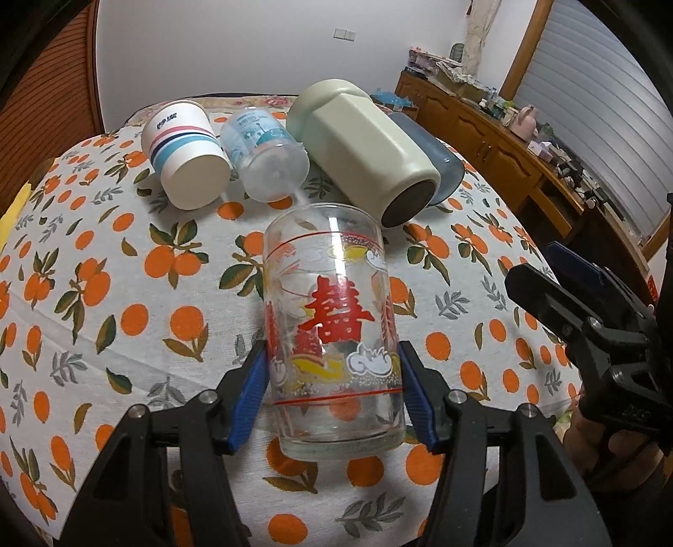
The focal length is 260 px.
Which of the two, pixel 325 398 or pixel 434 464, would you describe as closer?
pixel 325 398

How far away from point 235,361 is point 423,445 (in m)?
0.116

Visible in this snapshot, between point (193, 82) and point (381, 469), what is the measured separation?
7.398 feet

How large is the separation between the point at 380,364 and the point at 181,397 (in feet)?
0.332

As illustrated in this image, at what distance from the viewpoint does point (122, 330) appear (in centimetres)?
11.3

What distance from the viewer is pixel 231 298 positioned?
145 mm

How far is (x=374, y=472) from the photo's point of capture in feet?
0.352

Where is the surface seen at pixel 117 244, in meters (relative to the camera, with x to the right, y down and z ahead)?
(-0.162, -0.026, 0.142)

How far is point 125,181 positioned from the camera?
0.585 feet

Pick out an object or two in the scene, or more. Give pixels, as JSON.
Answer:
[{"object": "clear glass cup", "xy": [332, 337]}]

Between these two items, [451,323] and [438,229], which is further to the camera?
[438,229]

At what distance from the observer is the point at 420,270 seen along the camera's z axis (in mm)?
197

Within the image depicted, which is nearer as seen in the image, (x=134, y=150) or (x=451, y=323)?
(x=451, y=323)

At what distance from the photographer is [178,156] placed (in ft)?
0.449

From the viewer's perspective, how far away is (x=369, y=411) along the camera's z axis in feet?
0.270

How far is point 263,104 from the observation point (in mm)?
981

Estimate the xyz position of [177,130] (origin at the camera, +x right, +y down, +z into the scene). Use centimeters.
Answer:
(-11.7, -11.1, 14.2)

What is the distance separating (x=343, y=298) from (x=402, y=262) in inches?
4.46
